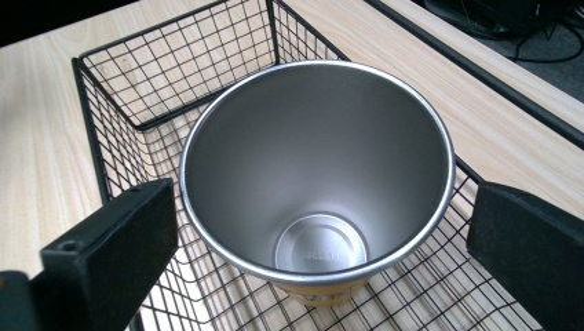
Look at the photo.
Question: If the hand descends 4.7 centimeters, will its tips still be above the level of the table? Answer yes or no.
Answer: yes

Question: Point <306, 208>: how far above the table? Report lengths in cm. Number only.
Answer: 2.1

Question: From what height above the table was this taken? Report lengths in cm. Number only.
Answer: 19.1

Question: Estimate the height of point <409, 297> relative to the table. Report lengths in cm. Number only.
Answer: 0.0

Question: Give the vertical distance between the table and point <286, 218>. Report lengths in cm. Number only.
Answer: 2.1

